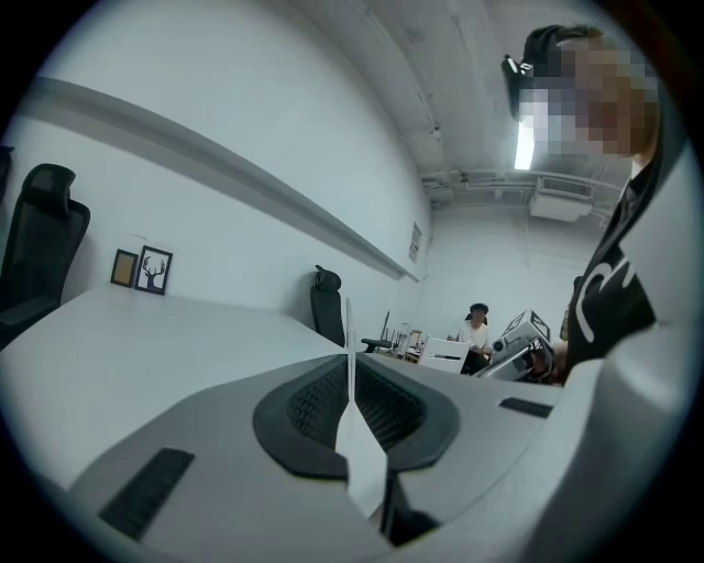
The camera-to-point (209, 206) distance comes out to sixty-four centimetres.
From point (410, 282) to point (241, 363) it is two hundred fifty-eight centimetres.
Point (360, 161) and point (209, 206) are one hundred sixteen centimetres apart.
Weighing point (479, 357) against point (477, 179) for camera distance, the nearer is point (479, 357).
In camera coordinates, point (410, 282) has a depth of two hundred sixty-one centimetres.
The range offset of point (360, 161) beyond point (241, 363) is eighty-seven centimetres.
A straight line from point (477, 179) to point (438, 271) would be one hundred sixty-six centimetres long.
